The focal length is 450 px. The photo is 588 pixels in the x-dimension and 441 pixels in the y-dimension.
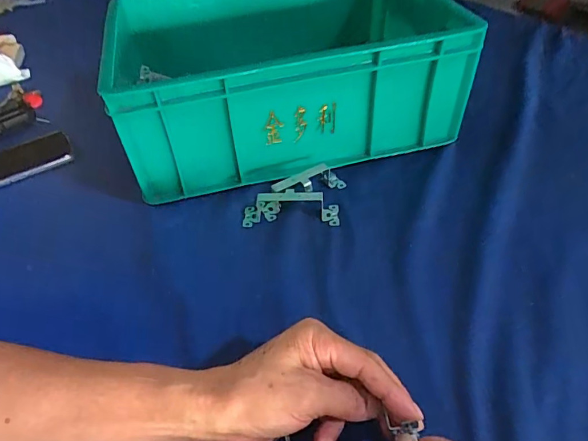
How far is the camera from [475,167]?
528 mm

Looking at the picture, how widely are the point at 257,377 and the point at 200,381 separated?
4.1cm

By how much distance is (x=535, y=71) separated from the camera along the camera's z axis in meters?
0.687

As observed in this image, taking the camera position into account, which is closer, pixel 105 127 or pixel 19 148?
pixel 19 148

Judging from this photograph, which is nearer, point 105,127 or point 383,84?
point 383,84

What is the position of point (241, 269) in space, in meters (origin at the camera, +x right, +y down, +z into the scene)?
(-0.062, 0.058, 0.524)

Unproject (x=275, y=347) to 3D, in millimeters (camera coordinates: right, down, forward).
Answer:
(-13, 84, 294)

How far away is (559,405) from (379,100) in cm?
33.3

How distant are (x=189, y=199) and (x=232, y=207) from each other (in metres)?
0.052

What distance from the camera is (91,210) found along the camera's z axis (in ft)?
1.775

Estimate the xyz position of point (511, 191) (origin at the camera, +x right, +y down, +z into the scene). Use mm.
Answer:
(235, -31, 492)

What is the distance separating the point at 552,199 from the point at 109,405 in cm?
46.5

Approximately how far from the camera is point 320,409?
274 mm

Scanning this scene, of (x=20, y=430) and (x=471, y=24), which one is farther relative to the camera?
(x=471, y=24)

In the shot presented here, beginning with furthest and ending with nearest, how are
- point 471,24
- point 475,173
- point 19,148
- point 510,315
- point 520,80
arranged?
1. point 520,80
2. point 19,148
3. point 475,173
4. point 471,24
5. point 510,315

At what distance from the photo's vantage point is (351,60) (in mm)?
445

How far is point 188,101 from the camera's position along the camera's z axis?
441 mm

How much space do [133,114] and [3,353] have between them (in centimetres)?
24.3

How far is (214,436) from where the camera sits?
0.947ft

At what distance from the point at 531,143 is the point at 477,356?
297 millimetres

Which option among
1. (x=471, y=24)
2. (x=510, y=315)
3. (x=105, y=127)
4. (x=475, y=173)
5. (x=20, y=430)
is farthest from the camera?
(x=105, y=127)

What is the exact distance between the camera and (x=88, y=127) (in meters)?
1.291

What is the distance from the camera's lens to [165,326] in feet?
1.805
